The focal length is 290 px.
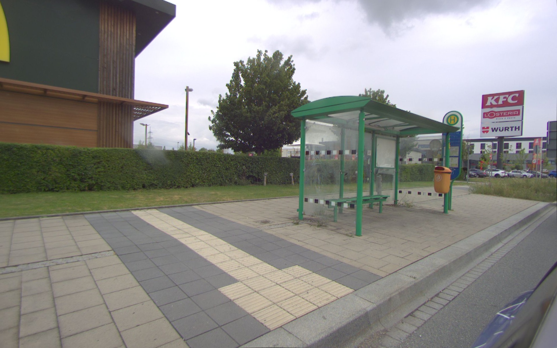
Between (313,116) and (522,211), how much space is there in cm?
756

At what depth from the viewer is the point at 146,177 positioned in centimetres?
1034

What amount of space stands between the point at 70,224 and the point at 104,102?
1161cm

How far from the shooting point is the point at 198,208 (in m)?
7.27

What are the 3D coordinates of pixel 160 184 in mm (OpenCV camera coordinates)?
(-4241, 475, 10721)

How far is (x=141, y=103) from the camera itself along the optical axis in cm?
1505

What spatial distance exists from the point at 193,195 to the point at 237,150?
6.66 metres

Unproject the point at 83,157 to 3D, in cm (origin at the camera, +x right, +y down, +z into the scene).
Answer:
(-599, -39, 902)

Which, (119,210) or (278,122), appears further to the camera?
(278,122)

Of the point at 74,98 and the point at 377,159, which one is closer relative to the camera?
the point at 377,159

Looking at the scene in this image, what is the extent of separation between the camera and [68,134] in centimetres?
1379

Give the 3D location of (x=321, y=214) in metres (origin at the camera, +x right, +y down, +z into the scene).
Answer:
(1.13, 1.01, 6.93)

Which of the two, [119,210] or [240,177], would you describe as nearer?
[119,210]

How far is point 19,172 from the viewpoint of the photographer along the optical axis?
321 inches

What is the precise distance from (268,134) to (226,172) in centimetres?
248

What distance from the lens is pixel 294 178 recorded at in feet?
49.7

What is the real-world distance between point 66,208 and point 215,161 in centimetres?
617

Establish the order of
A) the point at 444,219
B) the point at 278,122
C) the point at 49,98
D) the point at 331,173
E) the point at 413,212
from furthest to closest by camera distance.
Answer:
the point at 331,173, the point at 49,98, the point at 278,122, the point at 413,212, the point at 444,219

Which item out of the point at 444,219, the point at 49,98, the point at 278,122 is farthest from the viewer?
the point at 49,98

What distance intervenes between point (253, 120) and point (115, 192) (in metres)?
6.00

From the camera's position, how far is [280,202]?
8558 mm

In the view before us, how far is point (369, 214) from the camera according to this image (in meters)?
7.29

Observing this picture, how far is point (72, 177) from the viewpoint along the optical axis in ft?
29.4
